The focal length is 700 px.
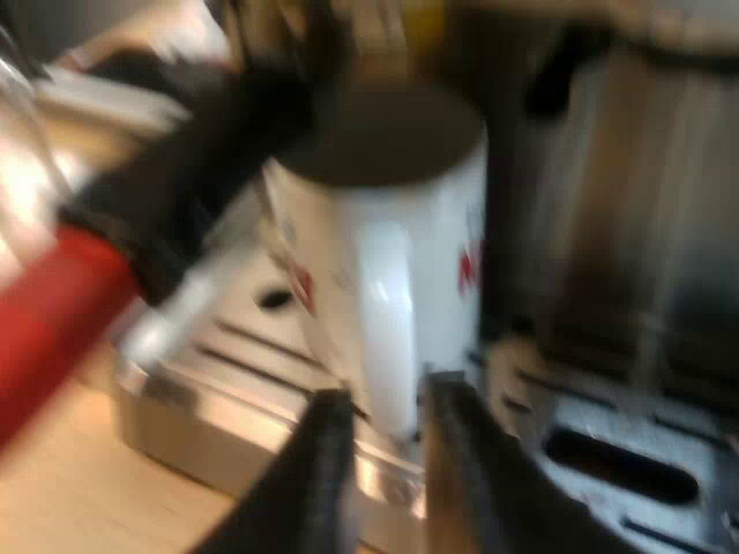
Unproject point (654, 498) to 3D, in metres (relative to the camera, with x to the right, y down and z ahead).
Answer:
(0.100, 0.076, 0.259)

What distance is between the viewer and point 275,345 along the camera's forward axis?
0.32 meters

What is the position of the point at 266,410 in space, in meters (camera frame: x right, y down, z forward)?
(-0.048, 0.051, 0.296)

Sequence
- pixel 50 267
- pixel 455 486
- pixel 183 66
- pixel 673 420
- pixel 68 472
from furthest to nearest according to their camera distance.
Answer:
1. pixel 183 66
2. pixel 68 472
3. pixel 673 420
4. pixel 50 267
5. pixel 455 486

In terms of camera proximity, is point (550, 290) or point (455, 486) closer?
point (455, 486)

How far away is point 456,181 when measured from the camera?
23.5cm

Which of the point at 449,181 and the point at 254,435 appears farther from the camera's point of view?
the point at 254,435

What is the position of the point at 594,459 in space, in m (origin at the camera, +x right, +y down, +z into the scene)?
(0.083, 0.066, 0.276)

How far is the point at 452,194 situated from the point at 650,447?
0.417ft

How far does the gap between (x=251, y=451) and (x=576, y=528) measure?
0.22 meters

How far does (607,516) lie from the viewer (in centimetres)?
25.4

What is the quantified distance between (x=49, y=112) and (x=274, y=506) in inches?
23.81

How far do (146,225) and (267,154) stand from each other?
0.06m

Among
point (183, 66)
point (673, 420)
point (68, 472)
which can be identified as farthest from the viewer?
point (183, 66)

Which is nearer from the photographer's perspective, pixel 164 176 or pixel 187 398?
pixel 164 176

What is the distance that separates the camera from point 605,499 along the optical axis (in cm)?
25.9

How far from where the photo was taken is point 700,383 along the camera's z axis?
0.958 ft

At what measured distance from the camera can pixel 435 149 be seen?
0.24m

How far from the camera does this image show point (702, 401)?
0.939 feet

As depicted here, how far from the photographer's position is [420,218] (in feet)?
0.77

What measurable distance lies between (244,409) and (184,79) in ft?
1.30

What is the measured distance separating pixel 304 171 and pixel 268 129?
42 mm

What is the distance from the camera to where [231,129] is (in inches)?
7.16
